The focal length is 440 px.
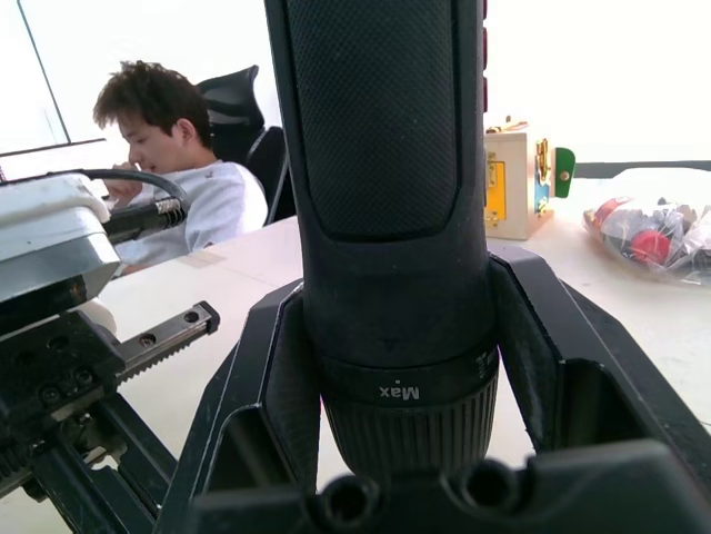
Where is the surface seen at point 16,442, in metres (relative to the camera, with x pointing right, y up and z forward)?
(-0.094, -0.049, 0.117)

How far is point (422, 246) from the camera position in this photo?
69mm

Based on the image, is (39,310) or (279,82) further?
(39,310)

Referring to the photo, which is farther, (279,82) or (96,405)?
(96,405)

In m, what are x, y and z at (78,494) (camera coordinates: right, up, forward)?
(-0.076, -0.062, 0.116)

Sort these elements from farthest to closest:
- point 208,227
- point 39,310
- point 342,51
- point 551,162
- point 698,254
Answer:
point 208,227
point 551,162
point 698,254
point 39,310
point 342,51

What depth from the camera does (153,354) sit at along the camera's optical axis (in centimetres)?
14.6

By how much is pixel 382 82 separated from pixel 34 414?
0.128 metres

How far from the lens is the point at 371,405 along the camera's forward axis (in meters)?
0.081

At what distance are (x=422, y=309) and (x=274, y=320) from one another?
26 millimetres

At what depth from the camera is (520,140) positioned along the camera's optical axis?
19.65 inches

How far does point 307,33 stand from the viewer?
0.062 m

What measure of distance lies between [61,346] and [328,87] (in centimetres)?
12.1

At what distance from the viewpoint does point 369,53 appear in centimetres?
6.0

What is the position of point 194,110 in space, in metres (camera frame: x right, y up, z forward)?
(-0.362, 0.345, 0.967)

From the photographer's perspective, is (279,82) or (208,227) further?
(208,227)

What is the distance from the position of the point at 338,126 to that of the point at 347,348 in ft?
0.124

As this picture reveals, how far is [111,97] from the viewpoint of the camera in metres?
0.917

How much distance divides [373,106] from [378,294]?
29 millimetres

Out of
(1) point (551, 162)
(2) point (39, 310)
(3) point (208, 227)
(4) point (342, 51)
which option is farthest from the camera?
(3) point (208, 227)

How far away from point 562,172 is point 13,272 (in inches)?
24.01

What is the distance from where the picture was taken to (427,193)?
6.7 centimetres

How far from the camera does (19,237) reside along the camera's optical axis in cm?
9.6
